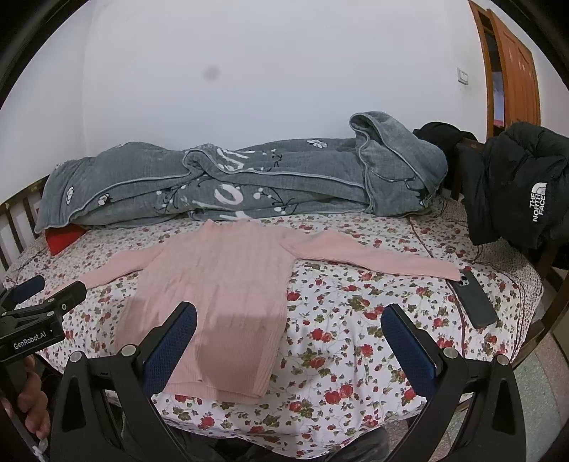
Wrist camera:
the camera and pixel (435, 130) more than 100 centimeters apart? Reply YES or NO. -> NO
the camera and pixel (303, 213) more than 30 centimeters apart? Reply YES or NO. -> YES
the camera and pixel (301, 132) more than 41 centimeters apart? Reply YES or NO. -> YES
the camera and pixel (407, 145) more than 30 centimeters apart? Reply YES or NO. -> YES
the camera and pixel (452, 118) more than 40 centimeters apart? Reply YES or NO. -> YES
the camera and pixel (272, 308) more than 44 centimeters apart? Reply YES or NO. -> NO
